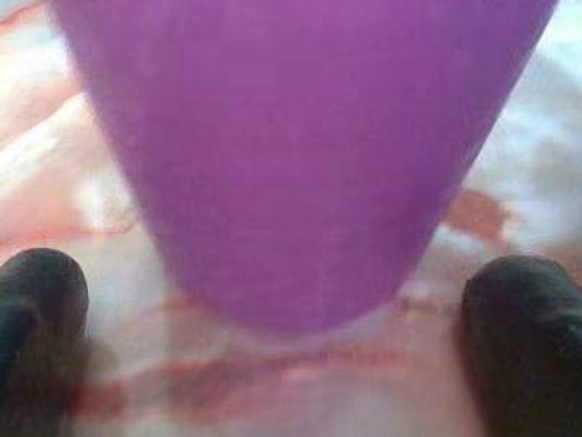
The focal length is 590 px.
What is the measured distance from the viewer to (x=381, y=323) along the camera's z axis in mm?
113

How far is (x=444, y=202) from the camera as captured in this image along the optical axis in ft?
0.337

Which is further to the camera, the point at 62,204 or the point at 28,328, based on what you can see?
the point at 62,204

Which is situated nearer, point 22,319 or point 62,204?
point 22,319

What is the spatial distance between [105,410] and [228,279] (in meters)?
0.032

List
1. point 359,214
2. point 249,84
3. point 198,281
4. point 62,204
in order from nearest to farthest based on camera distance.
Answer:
point 249,84 → point 359,214 → point 198,281 → point 62,204

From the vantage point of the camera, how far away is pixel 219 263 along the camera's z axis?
0.094 m

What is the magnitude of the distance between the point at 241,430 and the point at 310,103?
2.36 inches

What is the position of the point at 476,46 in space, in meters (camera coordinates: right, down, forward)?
(0.020, -0.018, 0.066)

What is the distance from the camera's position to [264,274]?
0.094 meters

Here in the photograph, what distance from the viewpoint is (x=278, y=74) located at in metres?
0.061

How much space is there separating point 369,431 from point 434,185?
0.042 meters

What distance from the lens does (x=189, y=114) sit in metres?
0.067

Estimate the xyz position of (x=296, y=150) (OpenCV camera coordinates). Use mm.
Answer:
(0, -8, 69)

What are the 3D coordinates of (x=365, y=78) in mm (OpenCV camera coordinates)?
(8, -15, 63)

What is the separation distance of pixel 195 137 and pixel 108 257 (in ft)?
0.215

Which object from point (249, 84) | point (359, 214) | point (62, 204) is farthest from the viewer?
point (62, 204)

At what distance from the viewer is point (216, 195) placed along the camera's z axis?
7.8cm

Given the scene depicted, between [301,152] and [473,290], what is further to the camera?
[473,290]

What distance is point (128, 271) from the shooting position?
4.83 inches

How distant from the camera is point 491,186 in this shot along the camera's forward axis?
0.142 metres

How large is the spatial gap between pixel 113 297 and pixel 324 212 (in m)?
0.058

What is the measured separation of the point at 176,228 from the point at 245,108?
34 millimetres
